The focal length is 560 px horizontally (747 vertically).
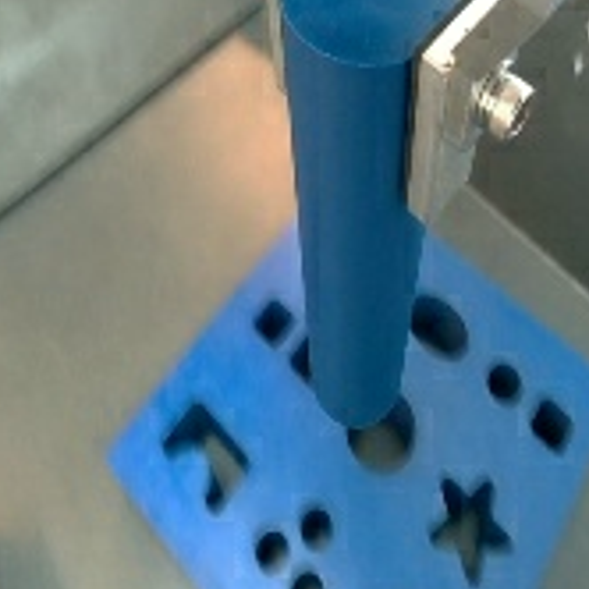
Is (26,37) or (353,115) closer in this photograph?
(353,115)

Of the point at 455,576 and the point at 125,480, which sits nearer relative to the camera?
the point at 455,576

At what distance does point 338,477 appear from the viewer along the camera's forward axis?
0.333 metres

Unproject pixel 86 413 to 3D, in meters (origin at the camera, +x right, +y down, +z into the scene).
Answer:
(-0.149, 0.064, 0.419)

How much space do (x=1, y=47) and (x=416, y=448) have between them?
0.420 meters

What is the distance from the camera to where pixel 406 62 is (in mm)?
109

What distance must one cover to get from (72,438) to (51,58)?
0.256 meters

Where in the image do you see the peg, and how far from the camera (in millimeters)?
[356, 175], 131 millimeters

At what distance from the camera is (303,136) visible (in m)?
0.131

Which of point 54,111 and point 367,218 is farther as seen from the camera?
point 54,111

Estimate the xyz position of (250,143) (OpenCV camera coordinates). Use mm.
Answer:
(-40, -105, 510)

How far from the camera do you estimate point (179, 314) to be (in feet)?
1.458

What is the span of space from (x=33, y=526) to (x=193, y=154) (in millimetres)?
256

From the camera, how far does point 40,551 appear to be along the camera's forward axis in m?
0.384

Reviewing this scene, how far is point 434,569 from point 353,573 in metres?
0.045

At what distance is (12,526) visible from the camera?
1.284 feet

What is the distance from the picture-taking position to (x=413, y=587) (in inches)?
12.06

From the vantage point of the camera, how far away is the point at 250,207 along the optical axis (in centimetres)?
48.0
